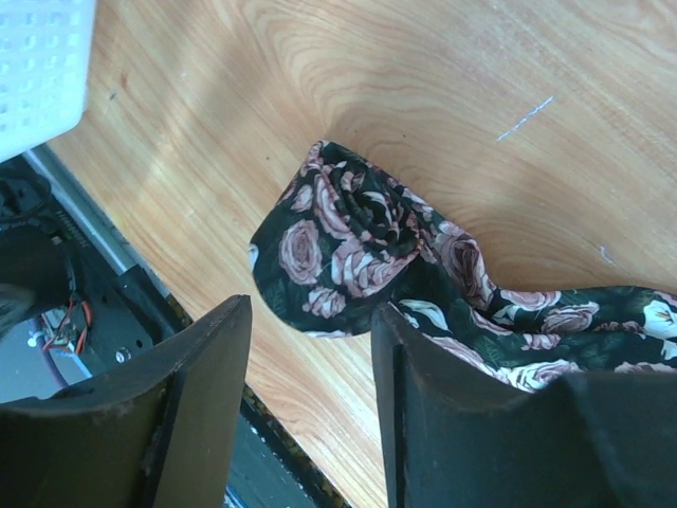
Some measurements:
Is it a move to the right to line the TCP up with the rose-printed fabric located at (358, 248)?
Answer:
yep
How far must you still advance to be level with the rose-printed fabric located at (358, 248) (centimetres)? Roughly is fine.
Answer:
2
